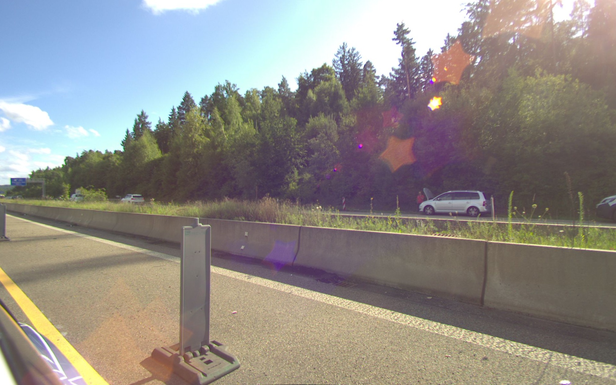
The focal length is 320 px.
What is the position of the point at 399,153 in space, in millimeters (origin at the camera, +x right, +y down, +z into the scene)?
(8991, -3420, 29767)

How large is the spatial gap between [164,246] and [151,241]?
3.72 ft

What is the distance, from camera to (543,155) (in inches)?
855

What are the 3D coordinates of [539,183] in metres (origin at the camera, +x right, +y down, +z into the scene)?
(15.70, -0.50, 21.24)

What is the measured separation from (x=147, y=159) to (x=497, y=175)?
219ft

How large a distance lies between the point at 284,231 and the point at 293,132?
36.3 metres

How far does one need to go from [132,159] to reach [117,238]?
6290 centimetres

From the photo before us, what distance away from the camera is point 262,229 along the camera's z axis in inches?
294

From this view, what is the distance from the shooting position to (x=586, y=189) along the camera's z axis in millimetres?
20154

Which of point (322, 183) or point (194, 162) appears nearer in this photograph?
point (322, 183)

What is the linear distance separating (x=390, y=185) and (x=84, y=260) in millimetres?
23874

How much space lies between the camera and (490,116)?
22294 millimetres

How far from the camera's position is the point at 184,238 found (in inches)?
382

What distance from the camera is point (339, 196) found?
3215 cm

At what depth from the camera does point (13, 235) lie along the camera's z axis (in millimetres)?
13302

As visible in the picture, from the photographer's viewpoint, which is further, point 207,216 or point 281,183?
point 281,183

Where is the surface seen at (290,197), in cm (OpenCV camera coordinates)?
(-144, 69, 3654)

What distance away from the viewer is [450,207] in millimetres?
20337

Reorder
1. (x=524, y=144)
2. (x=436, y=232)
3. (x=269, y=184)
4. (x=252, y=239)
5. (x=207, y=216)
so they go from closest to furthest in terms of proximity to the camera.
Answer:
(x=436, y=232) → (x=252, y=239) → (x=207, y=216) → (x=524, y=144) → (x=269, y=184)

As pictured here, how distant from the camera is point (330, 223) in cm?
739

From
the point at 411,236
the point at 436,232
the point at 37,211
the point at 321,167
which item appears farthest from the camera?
the point at 321,167

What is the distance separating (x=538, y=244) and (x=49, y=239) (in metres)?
14.5

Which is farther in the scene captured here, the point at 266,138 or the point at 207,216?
the point at 266,138
